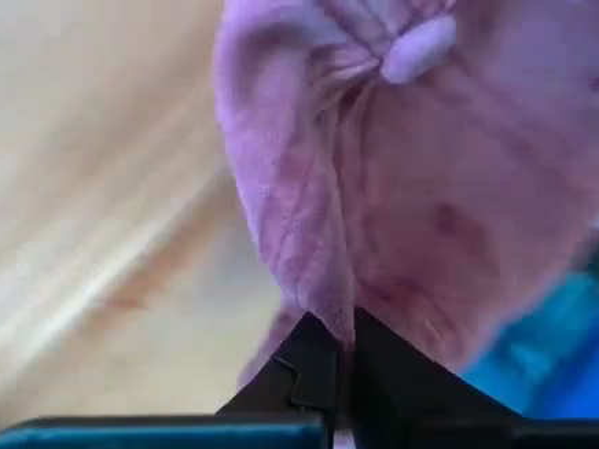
1. Work out how long the top button at pixel (415,51) is. Tell me briefly.
The length of the top button at pixel (415,51) is about 1.0 in.
